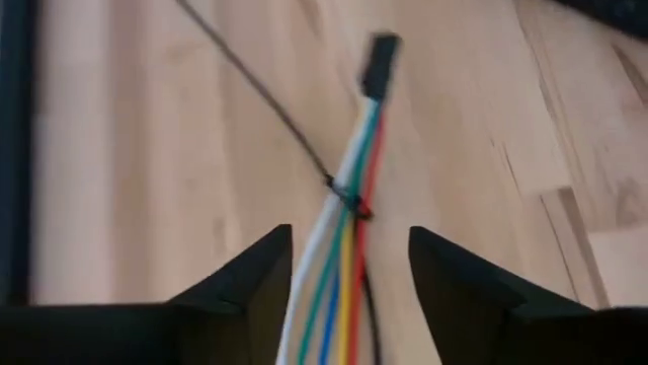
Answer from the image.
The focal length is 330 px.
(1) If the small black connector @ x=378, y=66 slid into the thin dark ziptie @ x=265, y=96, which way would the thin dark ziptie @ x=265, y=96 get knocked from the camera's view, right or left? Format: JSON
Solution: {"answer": "left"}
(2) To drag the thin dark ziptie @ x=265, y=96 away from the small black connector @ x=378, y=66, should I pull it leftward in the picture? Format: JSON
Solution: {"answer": "yes"}
